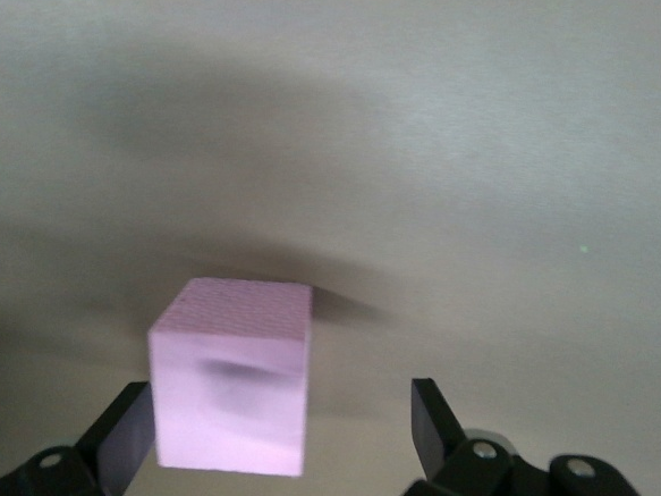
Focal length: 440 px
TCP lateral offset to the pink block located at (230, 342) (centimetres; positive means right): -2.0
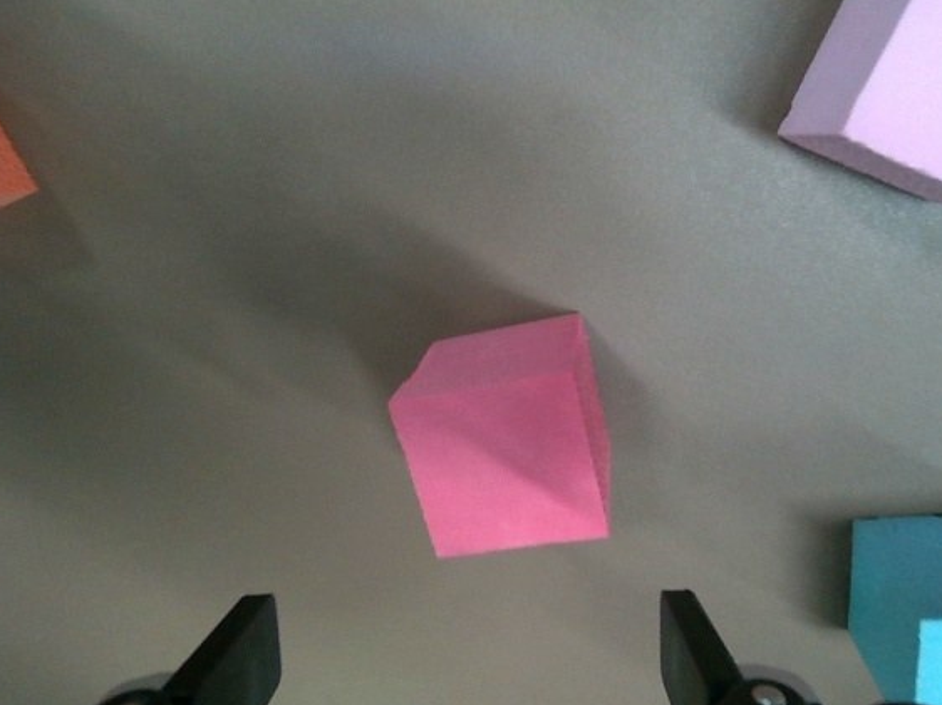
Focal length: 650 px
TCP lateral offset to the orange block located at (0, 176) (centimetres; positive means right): -17.9
